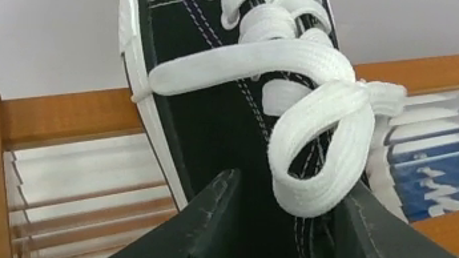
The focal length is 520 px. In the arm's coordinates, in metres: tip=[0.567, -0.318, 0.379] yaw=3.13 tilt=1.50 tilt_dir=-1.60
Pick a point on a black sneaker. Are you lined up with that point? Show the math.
Black sneaker: at (229, 48)
Going straight down, the gripper lands at: (285, 181)
Gap right in the image ~ -0.022 m
Gap up in the image ~ 0.034 m
Image right, in the arm's axes = (cos(yaw), sin(yaw)) = (cos(3.13), sin(3.13)) = (-1.000, 0.012)
Image up, in the arm's axes = (-sin(yaw), cos(yaw)) = (-0.012, -1.000)
Move = gap right * image right + gap up * image up = -0.022 * (-1.000, 0.012) + 0.034 * (-0.012, -1.000) = (0.022, -0.034) m
New position = tip + move = (0.567, -0.318) + (0.022, -0.034) = (0.589, -0.352) m
Distance to move = sqrt(0.022**2 + (-0.034)**2) = 0.040 m
Lined up (within 0.02 m)? 0.040 >= 0.02, so no
